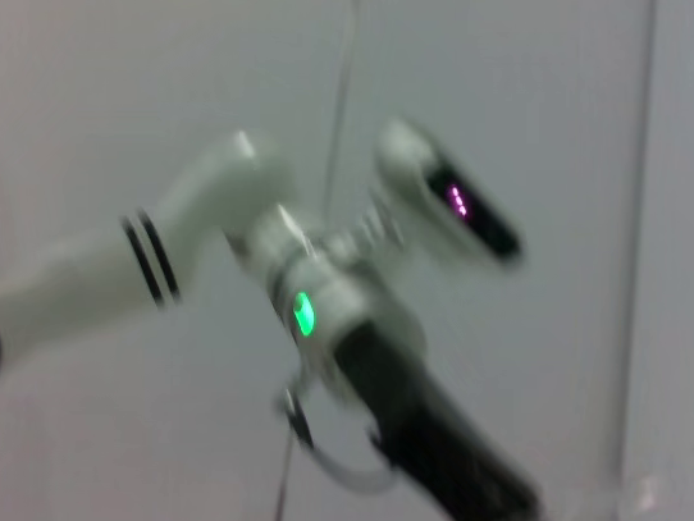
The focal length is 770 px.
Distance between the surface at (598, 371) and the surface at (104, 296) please About 65.6 centimetres, straight-line.
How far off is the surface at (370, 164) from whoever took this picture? Around 88.1 centimetres.
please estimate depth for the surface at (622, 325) Depth: 96.8 centimetres.
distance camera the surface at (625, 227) I'd estimate 97.5 centimetres.
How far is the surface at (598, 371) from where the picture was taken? About 95.3 centimetres from the camera.
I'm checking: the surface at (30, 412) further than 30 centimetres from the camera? Yes
